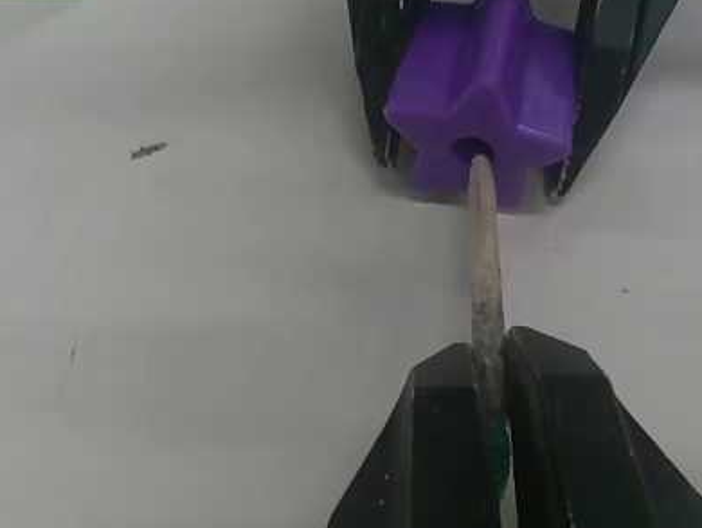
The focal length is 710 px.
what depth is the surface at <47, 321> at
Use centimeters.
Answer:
Somewhere near 13.8 cm.
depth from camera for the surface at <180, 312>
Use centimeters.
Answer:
It's roughly 13.5 cm from the lens.
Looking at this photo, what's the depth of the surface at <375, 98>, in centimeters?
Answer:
Its depth is about 13.4 cm.
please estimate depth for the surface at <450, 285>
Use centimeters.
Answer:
13.1 cm or so.
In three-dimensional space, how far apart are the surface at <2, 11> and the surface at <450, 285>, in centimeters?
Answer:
13.5 cm or so.
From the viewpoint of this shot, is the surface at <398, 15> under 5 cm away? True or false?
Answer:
False
